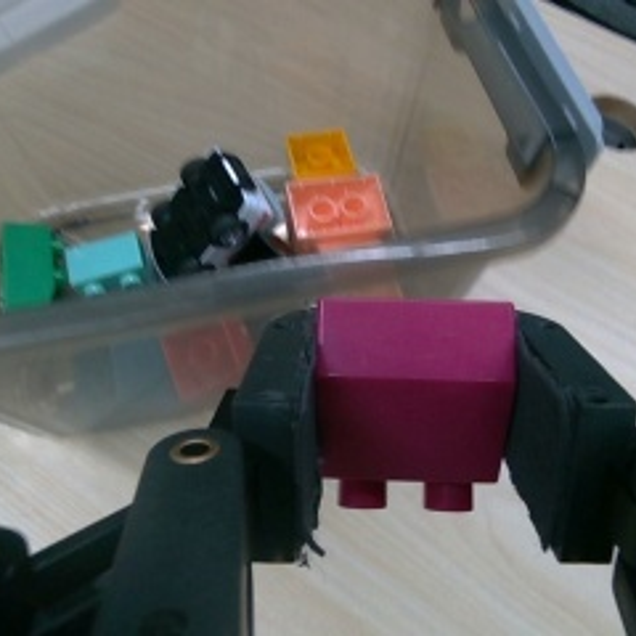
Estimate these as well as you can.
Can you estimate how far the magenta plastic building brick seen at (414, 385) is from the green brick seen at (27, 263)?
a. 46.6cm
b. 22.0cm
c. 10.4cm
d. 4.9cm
b.

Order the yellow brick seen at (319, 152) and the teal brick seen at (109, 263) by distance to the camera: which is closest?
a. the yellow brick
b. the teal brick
b.

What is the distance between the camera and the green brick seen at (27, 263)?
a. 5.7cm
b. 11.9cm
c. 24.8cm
c.

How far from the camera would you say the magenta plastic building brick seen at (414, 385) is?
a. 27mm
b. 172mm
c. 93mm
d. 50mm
c.

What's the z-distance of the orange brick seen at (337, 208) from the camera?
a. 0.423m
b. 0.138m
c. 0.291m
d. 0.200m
c.

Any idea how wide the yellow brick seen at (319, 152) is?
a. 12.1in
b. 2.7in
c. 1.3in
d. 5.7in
c.

